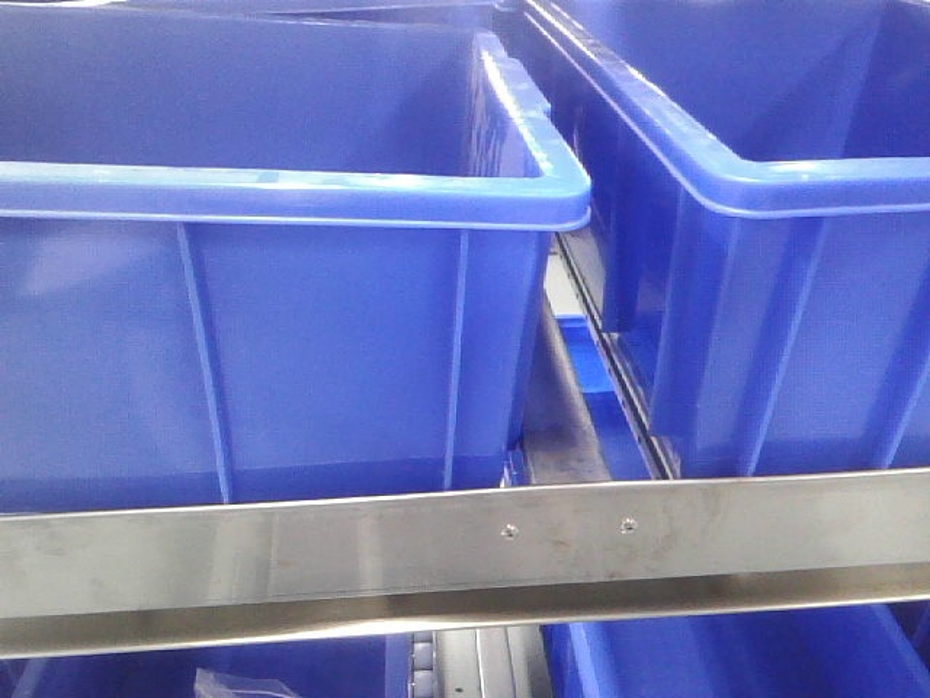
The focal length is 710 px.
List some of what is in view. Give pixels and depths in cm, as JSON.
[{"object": "stainless steel shelf rail", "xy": [167, 576], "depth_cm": 34.3}]
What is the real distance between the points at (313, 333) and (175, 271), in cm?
5.7
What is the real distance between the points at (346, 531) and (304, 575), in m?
0.037
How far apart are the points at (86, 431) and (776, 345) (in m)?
0.297
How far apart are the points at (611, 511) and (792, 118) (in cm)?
54.9
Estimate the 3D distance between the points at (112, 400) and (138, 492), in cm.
5.5
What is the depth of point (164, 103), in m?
0.550
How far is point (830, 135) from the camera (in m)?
0.729
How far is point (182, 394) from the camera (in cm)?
30.1
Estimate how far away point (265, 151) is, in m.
0.572
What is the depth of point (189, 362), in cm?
29.4
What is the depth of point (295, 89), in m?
0.550
